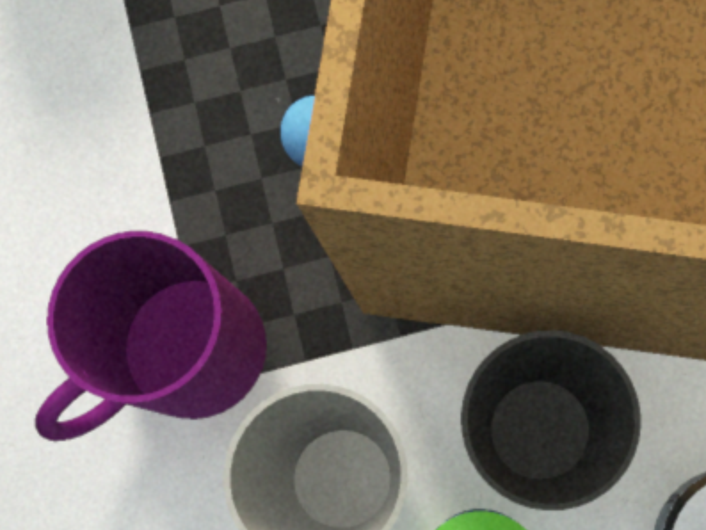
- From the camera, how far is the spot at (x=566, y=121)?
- Around 58.4cm.
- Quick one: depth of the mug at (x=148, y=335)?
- Around 58.4cm.
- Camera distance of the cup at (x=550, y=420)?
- Around 54.9cm.
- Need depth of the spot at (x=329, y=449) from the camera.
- Around 55.9cm.
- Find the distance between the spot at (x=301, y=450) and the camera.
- Around 55.7cm.
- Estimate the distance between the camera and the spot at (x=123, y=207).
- Around 60.6cm.
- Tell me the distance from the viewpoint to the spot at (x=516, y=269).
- Around 40.7cm.
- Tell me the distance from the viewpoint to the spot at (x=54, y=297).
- Around 48.8cm.
